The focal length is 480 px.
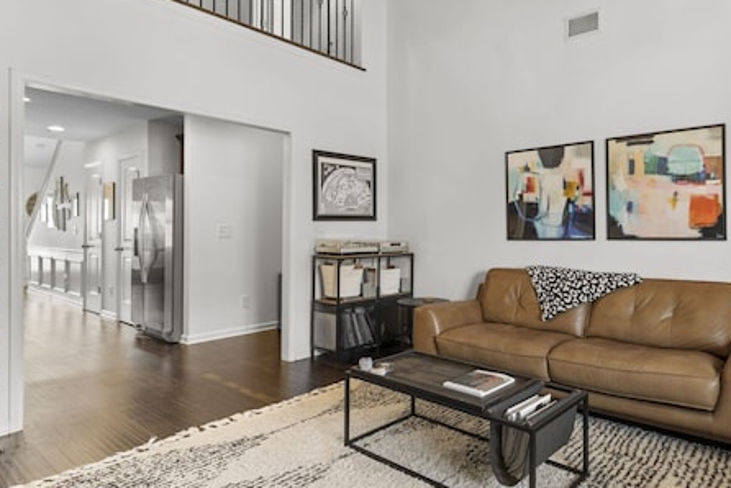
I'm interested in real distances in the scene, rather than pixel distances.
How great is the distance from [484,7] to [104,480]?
14.0 ft

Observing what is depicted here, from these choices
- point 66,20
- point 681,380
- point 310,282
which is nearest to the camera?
point 681,380

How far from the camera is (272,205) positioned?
5.87 m

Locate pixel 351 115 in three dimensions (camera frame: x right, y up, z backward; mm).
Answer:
(-113, 1256, -4730)

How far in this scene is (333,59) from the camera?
4556 millimetres

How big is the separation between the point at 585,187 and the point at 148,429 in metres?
3.35

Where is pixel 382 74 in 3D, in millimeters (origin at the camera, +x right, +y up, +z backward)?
(201, 1775, -5027)

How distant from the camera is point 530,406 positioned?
6.35 ft

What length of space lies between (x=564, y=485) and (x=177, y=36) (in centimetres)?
368

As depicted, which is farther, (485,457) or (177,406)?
(177,406)

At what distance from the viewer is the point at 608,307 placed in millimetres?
3136

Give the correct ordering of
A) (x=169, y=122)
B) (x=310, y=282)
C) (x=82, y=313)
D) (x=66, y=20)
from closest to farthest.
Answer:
(x=66, y=20), (x=310, y=282), (x=169, y=122), (x=82, y=313)

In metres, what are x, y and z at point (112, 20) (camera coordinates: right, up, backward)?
(-1.58, 1.42, -3.26)

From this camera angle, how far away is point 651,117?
3182 mm

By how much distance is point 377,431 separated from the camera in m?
2.71

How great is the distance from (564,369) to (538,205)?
60.5 inches

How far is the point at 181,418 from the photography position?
313cm

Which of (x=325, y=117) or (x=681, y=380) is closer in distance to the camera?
(x=681, y=380)

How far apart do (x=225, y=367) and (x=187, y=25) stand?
268cm

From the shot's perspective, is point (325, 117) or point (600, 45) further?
point (325, 117)

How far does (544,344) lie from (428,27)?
325cm

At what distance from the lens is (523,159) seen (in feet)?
12.8

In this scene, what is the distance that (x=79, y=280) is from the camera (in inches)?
305
